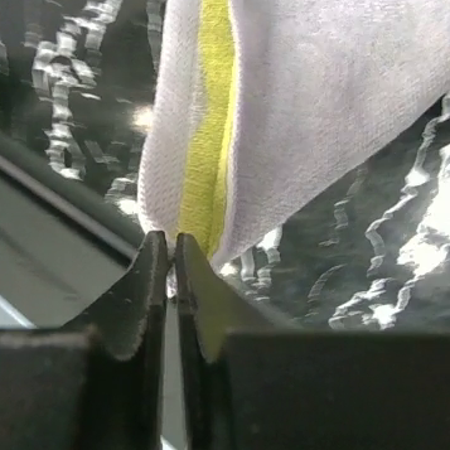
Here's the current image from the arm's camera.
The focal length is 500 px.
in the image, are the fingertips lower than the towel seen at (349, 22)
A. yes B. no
A
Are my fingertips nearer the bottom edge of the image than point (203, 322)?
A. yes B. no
B
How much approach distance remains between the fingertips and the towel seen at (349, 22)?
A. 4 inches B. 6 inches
A
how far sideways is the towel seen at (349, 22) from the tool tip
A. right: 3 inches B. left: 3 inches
A
